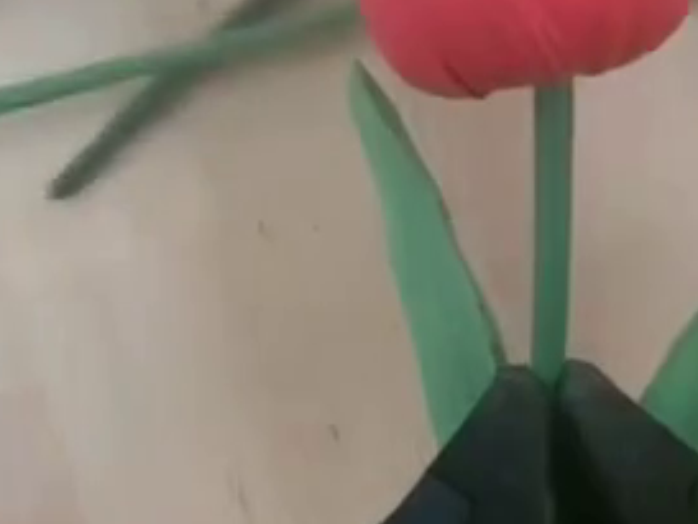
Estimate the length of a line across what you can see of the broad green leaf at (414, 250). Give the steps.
Actual span ≈ 1.4 cm
Edge pixels: (388, 257), (455, 240)
Span in pixels = √((455 − 388)² + (257 − 240)²) = 69 px
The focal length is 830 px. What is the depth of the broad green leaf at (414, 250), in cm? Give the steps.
Distance = focal length × actual span / span in pixels = 830 × 1.4 / 69 = 16.8 cm
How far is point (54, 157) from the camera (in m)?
0.174
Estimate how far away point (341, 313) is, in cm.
17.3
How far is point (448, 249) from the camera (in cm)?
16.8
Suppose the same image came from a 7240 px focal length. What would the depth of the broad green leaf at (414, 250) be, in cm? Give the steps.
Distance = focal length × actual span / span in pixels = 7240 × 1.4 / 69 = 146.9 cm
